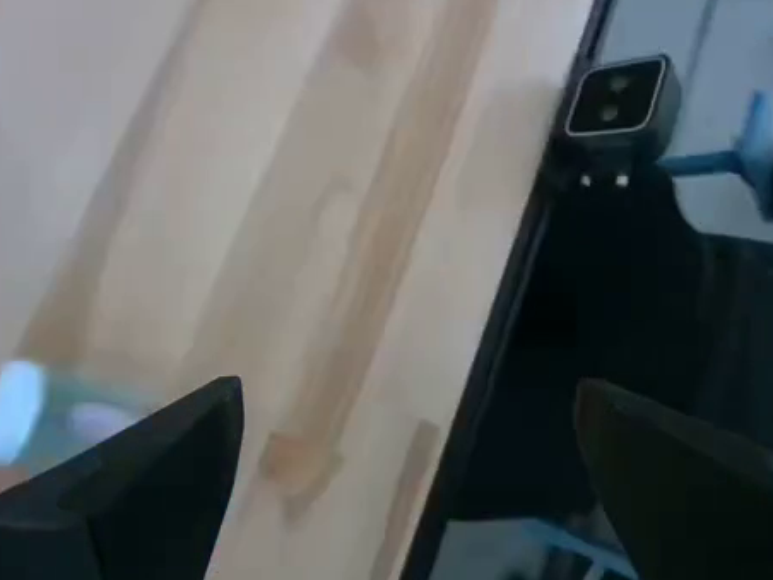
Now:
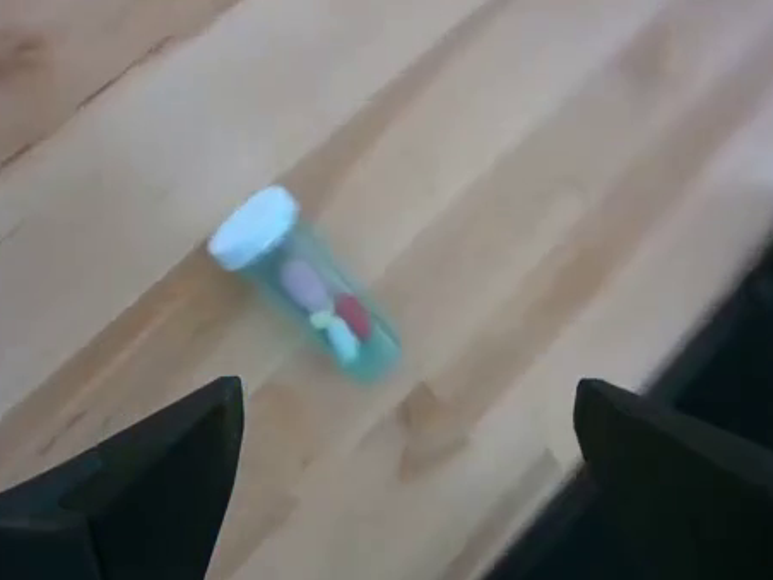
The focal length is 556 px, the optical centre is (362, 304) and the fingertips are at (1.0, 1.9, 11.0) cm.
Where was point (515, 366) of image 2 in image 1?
[356, 372]
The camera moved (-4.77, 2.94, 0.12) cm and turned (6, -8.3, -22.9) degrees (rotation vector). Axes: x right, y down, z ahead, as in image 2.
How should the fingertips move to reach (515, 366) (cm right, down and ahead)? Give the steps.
Same point in image 1: (356, 372)
Lens distortion: small
Corrected for the turn = (356, 372) rotated by (-6, 8.3, 22.9) degrees = (397, 439)
Shift in x = 397 - 515 = -118 px
Pixels from centre = 397 - 362 = 35 px
Depth = (focal length * move right - pixels from centre * move ahead) / shift = (556 * (-4.77) - 35 * 0.12) / (-118) = (-2652.12 - 4.2) / (-118) = -2656.32 / (-118) = 22.5 cm
Right of the camera = (x - centre x) * depth / focal length = (515 - 362) * 22.5 / 556 = 6.2 cm
Down from the camera = (y - centre y) * depth / focal length = (366 - 304) * 22.5 / 556 = 2.5 cm
From the fingertips = (right, down, depth) - fingertips = (6.2, 2.5, 22.5) - (1.0, 1.9, 11.0) = (5.2, 0.6, 11.5) cm
Between the fingers? no
